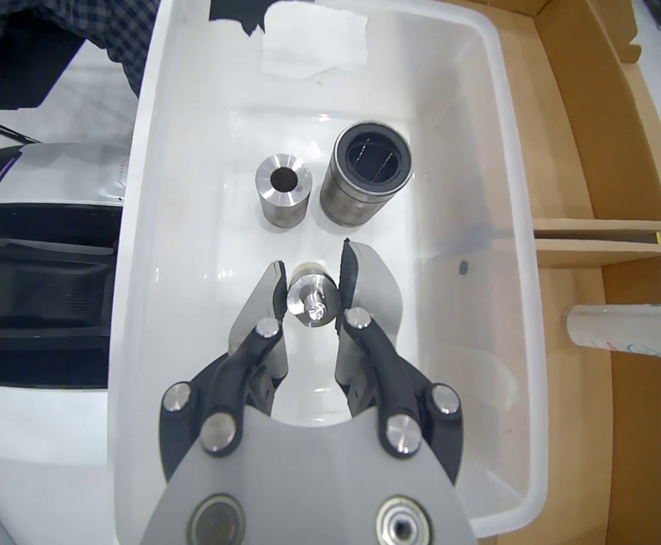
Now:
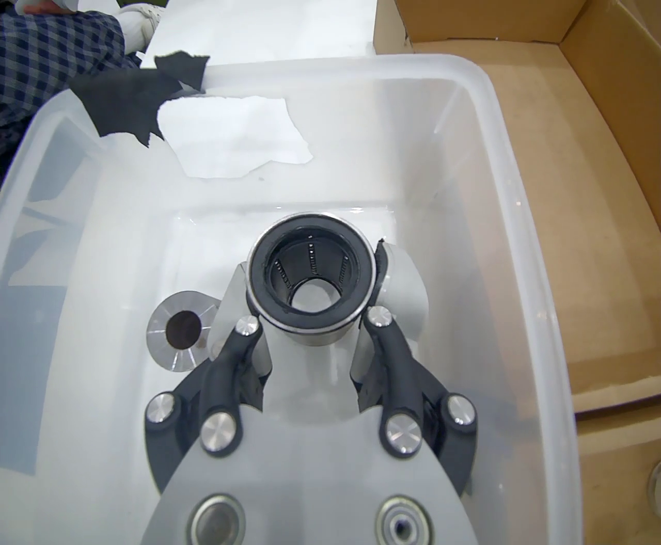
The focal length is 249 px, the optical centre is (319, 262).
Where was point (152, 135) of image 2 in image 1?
[257, 27]
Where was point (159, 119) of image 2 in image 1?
[266, 16]
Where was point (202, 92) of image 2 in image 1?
[313, 0]
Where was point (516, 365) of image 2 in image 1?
[498, 182]
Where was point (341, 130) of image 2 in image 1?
[394, 49]
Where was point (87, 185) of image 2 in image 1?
[193, 61]
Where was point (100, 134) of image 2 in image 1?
[210, 17]
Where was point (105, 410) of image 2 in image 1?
[195, 257]
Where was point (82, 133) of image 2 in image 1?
[198, 14]
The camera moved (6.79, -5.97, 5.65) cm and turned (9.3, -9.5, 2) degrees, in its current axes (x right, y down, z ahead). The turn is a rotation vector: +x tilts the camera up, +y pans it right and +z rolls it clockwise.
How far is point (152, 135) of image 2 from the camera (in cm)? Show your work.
Same point in image 1: (257, 27)
Lens distortion: too large to triangulate
Depth by eye ≈ 12.5 cm
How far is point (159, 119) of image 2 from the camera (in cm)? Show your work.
Same point in image 1: (266, 16)
Lens distortion: too large to triangulate
Depth by eye ≈ 11.8 cm
